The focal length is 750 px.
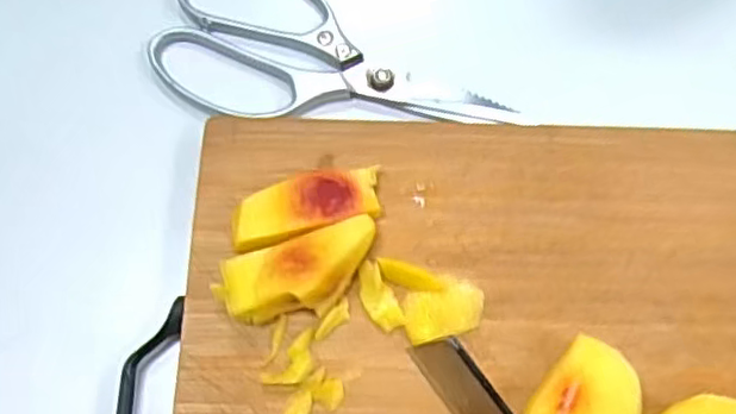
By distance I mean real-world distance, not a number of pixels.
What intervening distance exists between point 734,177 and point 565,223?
8.7 cm

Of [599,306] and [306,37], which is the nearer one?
[599,306]

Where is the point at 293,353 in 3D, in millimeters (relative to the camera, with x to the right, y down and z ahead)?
(-34, 66, 339)

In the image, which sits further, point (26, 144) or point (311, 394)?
point (26, 144)

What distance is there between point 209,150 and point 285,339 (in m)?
0.103

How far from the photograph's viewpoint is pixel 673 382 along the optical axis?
33.8 centimetres

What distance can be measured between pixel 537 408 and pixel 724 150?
16.2 cm

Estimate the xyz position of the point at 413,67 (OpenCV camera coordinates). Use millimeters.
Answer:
(25, -75, 403)

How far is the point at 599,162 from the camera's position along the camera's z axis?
366 mm

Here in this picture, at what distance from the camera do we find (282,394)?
33.4 cm

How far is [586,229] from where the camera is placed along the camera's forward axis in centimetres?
35.7

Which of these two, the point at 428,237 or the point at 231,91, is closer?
the point at 428,237

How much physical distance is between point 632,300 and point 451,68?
156 mm

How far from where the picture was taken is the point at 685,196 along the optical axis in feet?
1.191

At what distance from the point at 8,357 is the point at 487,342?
8.82 inches

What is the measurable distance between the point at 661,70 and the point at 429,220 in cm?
17.7

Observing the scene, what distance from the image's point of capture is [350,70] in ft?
1.298

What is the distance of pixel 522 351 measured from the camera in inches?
13.43

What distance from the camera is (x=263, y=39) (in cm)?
40.3

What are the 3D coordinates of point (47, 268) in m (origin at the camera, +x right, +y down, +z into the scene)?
(-0.158, 0.030, 0.370)

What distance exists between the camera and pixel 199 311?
347 millimetres
